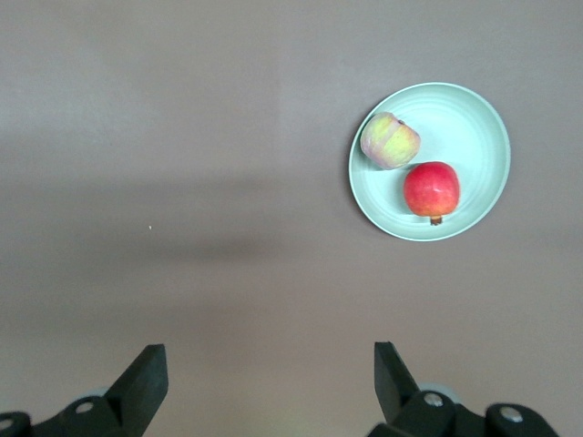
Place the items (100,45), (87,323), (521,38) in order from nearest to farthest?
1. (521,38)
2. (100,45)
3. (87,323)

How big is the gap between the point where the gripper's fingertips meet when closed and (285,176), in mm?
391

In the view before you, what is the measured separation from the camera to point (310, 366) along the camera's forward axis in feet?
1.981

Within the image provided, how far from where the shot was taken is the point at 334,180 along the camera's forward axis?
53.2 cm

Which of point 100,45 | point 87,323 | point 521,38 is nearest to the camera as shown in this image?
point 521,38

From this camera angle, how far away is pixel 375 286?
56.5cm

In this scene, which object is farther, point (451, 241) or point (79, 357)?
point (79, 357)

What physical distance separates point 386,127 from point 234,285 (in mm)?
337

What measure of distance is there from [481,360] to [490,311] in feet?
0.290

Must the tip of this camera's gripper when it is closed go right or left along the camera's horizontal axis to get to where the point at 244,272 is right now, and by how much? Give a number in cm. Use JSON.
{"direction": "left", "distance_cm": 6.9}

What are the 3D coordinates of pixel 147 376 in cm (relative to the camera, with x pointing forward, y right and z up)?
(13.0, -5.4, -5.8)

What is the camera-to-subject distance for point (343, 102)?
506 mm

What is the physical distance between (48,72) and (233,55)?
279 mm

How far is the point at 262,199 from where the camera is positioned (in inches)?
21.43

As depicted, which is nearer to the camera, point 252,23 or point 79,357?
point 252,23

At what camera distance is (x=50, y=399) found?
0.646 metres

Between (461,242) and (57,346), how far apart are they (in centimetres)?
70.9

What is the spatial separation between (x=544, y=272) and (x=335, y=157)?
373mm

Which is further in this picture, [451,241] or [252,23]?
[451,241]

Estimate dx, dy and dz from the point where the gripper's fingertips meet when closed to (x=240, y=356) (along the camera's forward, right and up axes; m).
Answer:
(0.443, -0.082, -0.176)

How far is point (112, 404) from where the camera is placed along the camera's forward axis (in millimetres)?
111

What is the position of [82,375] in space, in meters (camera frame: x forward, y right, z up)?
(0.632, -0.382, -0.282)

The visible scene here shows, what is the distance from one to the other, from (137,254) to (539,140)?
0.638 metres

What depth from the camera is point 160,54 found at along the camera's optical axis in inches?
19.87

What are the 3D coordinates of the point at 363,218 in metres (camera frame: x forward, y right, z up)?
(0.542, 0.108, 0.003)

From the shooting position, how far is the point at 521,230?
1.748 ft

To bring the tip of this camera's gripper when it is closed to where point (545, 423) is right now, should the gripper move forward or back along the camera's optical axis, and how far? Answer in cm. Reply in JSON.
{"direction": "back", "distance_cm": 7.2}
